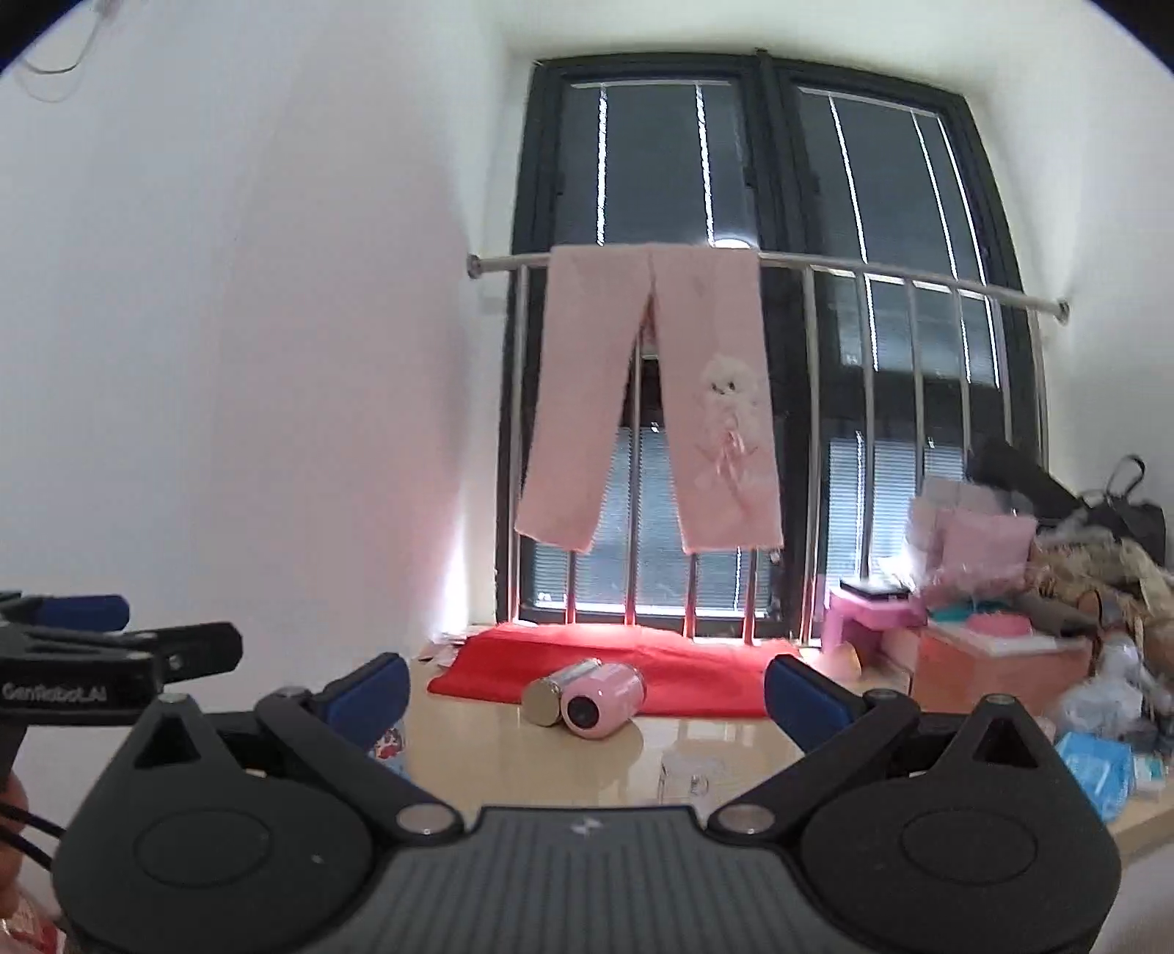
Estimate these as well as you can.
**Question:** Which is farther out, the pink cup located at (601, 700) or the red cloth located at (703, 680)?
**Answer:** the red cloth

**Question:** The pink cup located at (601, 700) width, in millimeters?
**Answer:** about 80 millimeters

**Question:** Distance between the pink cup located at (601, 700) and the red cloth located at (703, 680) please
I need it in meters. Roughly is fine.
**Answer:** about 0.28 meters

